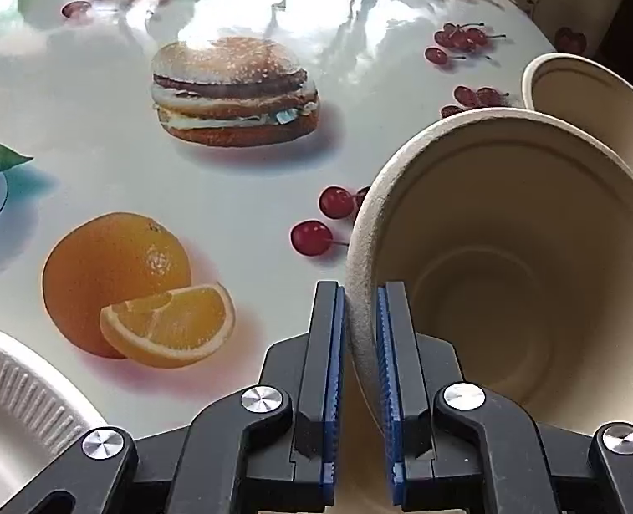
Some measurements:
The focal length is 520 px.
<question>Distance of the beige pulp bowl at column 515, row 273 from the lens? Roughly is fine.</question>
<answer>It's roughly 7 inches from the lens.</answer>
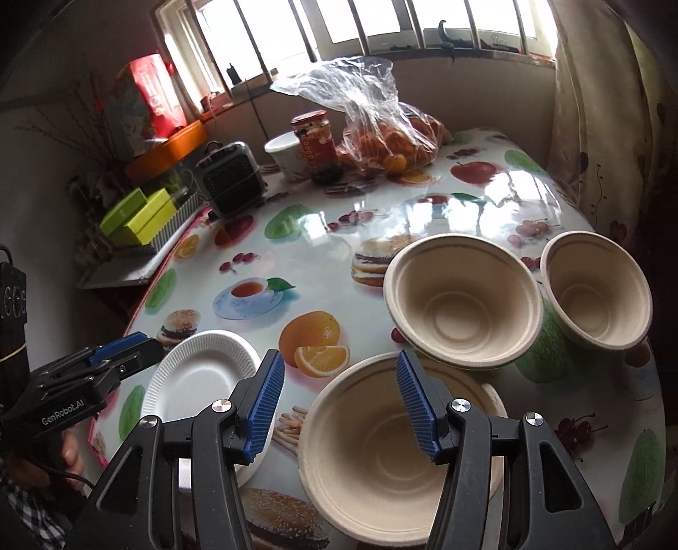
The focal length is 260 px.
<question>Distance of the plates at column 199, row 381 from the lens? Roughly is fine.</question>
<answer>It's roughly 10 inches from the lens.</answer>
